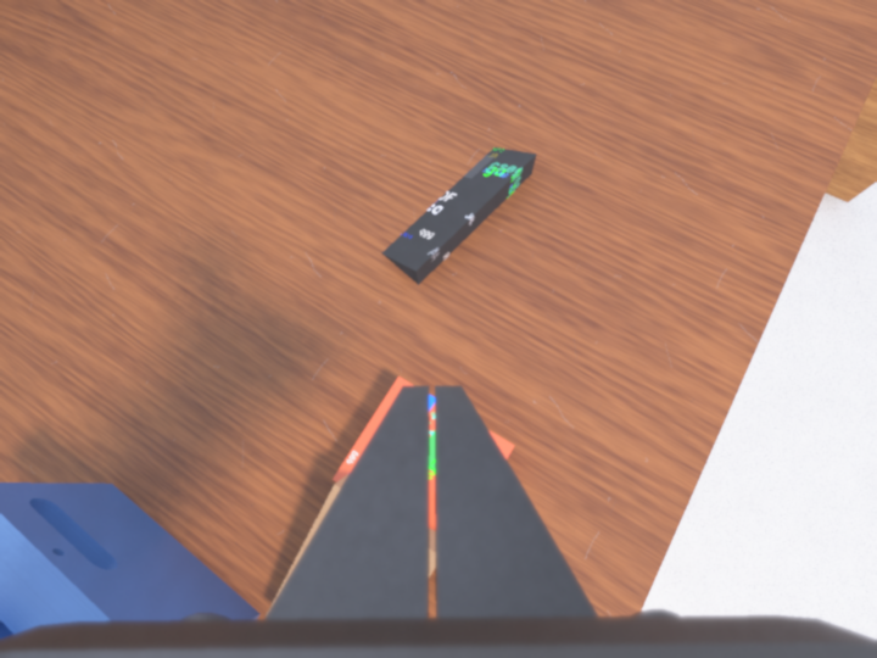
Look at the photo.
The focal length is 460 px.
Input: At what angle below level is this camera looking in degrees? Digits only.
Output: 71
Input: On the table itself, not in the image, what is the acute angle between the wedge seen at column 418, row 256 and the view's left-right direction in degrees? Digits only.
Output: 47
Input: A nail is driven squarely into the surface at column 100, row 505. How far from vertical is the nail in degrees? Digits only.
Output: 90
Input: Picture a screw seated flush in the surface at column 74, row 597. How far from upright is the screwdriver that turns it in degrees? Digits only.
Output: 1
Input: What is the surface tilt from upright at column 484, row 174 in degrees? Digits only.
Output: 59
